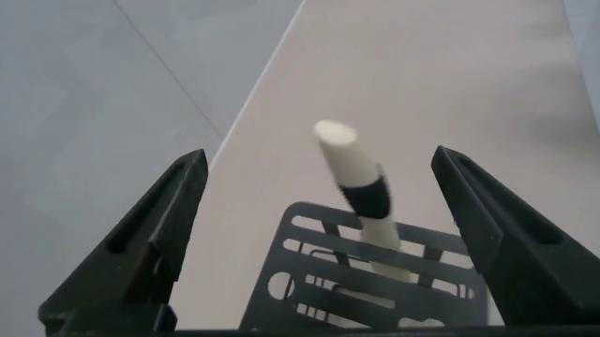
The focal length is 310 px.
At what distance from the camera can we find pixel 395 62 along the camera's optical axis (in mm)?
627

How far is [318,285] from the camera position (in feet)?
0.582

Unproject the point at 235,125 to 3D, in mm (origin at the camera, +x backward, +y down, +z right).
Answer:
(-673, -102, -141)

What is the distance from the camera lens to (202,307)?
1.460 feet

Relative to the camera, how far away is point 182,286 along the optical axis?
0.480 meters

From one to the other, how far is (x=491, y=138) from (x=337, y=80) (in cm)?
33.2

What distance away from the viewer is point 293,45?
2.702 ft

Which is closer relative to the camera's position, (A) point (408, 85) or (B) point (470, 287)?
(B) point (470, 287)

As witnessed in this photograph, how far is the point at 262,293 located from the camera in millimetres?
182

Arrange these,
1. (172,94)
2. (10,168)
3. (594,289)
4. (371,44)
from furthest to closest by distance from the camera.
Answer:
(371,44) → (172,94) → (10,168) → (594,289)

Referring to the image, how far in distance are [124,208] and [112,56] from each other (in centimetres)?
22.3

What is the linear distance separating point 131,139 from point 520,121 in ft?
1.910

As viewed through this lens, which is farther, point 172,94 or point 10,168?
point 172,94

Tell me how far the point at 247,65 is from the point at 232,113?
0.125m

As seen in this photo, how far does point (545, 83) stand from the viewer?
0.466 metres

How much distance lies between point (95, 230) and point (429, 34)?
2.345 ft

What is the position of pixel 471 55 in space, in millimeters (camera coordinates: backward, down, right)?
(-561, -216, 319)

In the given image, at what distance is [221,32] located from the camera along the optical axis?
624 millimetres

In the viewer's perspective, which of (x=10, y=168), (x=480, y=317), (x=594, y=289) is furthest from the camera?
(x=10, y=168)

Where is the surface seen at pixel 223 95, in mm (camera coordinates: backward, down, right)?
(-638, -161, -159)

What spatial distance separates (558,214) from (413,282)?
0.292 meters

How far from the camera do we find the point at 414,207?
41.5cm

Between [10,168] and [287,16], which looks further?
[287,16]
